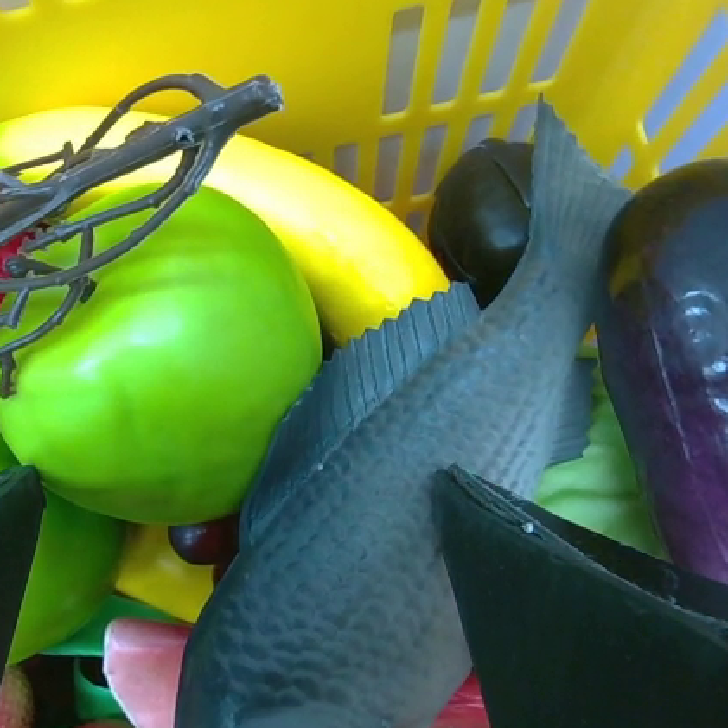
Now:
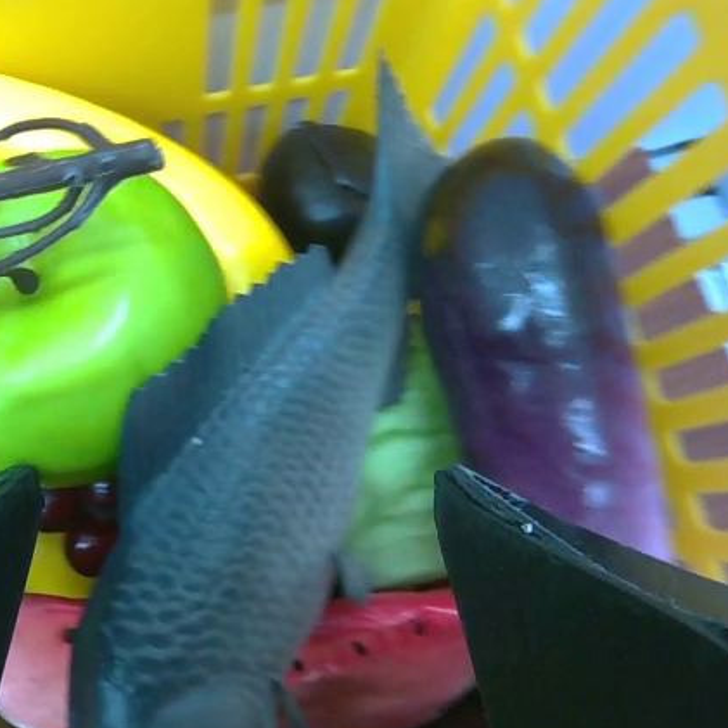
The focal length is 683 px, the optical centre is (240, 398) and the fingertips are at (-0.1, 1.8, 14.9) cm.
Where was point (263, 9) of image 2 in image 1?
[450, 23]
